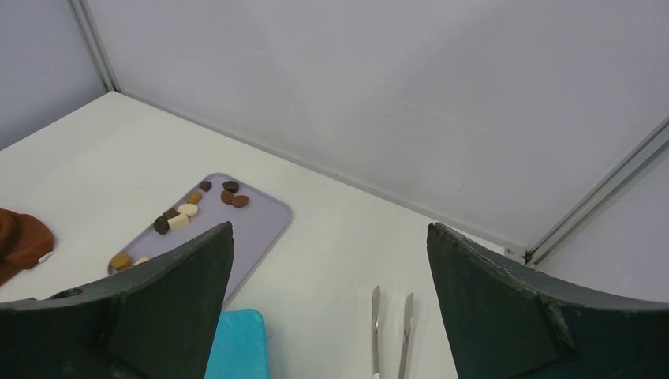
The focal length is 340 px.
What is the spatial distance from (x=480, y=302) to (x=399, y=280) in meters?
0.584

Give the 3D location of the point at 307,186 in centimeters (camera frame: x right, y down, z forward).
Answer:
(-5.9, -0.9, 79.2)

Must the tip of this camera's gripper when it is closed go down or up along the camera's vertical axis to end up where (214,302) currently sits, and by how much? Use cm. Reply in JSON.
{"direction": "down", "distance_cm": 2.4}

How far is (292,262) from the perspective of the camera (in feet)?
2.145

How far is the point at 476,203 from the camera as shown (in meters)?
0.744

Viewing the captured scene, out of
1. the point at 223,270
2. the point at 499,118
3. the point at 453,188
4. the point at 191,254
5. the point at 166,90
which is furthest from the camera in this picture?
the point at 166,90

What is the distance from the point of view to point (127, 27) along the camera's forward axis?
0.805 meters

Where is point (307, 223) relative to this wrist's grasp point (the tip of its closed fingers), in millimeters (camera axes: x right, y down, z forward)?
(-52, 53, 570)

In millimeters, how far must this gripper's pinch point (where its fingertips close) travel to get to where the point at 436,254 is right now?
46

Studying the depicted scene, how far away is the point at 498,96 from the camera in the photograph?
58.2cm

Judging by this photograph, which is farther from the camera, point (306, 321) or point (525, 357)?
point (306, 321)

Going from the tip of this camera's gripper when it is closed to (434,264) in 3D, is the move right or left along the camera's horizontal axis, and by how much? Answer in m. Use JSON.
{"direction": "right", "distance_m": 0.043}

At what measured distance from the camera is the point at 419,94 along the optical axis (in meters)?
0.636

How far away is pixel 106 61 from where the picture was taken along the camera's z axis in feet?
2.982

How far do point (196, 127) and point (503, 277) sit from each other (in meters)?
0.913

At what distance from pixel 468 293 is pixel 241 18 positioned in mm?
717

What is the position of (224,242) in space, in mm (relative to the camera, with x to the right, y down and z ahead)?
(-43, 21, 135)

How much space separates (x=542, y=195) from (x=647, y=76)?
254mm

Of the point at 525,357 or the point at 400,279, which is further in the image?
the point at 400,279

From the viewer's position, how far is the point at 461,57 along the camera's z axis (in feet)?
1.851

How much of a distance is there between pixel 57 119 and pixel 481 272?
1.114 m

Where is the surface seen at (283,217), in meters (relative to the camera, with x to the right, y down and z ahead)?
(-0.104, 0.056, 0.720)

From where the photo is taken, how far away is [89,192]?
70.6 cm

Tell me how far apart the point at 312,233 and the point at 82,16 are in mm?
769

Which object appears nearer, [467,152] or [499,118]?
[499,118]

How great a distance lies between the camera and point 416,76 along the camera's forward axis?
2.020 ft

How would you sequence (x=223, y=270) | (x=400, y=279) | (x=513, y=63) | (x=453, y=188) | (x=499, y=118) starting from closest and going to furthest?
(x=223, y=270) → (x=513, y=63) → (x=499, y=118) → (x=400, y=279) → (x=453, y=188)
